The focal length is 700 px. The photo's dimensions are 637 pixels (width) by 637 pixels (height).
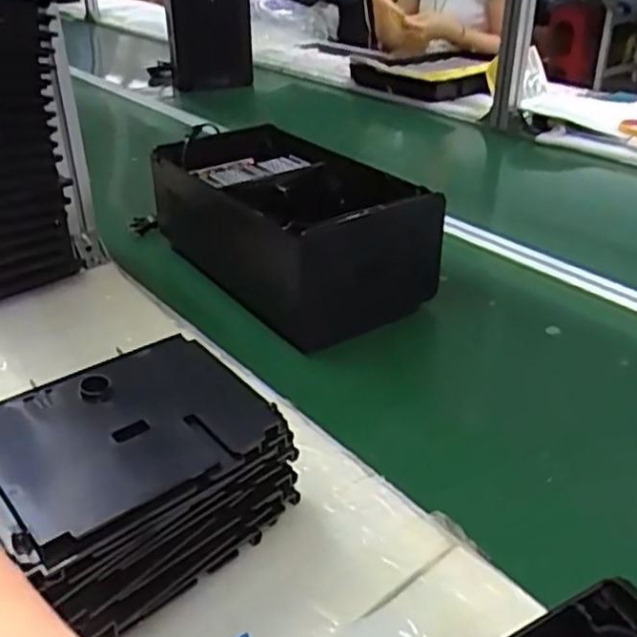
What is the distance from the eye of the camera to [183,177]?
86.3 cm

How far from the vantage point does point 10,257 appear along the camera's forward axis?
80.1 centimetres

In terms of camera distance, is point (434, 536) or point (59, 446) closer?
point (59, 446)

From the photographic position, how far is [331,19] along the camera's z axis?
2160mm

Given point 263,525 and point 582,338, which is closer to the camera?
point 263,525

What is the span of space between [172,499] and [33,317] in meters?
0.49

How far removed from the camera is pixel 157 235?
98.8cm

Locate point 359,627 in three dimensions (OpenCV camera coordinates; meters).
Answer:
(0.027, 0.199, 0.451)

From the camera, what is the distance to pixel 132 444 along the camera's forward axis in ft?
1.42

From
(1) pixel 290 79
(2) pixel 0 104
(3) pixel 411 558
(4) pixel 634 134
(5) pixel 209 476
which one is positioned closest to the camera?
(5) pixel 209 476

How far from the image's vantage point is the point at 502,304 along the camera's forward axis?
819 mm

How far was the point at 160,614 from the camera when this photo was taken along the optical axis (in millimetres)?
448

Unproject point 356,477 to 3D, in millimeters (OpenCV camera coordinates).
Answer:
(30, 126, 559)

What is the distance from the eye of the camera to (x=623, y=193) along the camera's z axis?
1.29 metres

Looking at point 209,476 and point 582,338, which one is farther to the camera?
point 582,338

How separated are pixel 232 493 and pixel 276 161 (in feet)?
1.84

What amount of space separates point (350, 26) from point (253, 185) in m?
1.53

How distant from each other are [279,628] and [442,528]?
0.14 meters

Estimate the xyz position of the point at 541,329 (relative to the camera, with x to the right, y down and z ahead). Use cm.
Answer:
(24.0, 1.2, 76.8)

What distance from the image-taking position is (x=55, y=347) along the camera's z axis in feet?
2.67

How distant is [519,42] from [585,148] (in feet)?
0.75

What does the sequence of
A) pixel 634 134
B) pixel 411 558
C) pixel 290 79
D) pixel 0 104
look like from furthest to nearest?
pixel 290 79
pixel 634 134
pixel 0 104
pixel 411 558

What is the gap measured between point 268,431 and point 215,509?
6.0cm
